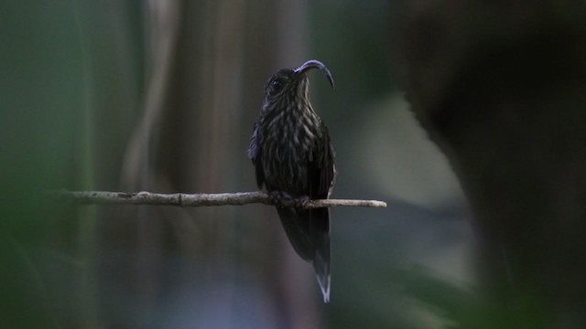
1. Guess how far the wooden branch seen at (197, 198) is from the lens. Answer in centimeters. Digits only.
42.3
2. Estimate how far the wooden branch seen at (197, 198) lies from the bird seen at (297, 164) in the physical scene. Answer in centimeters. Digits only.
10.4
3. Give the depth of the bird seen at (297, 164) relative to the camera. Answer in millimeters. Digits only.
517
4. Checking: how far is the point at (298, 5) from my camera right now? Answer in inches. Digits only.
19.1
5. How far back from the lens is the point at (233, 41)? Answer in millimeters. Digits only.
491
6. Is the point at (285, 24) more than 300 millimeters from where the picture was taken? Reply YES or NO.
YES.
